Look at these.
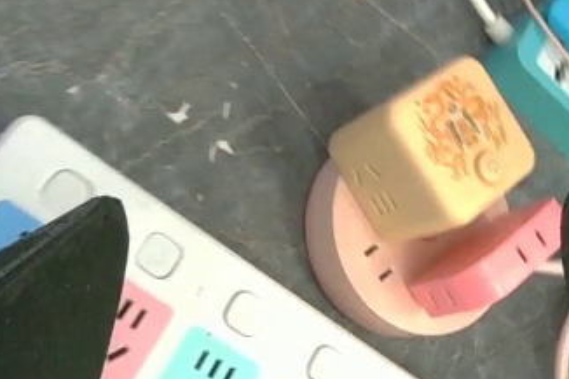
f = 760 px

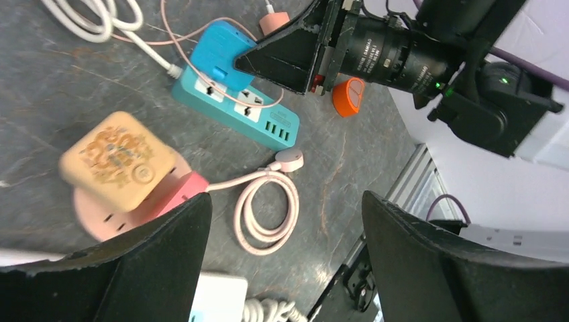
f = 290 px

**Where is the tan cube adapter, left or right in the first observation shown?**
right

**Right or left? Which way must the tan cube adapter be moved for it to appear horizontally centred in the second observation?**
right

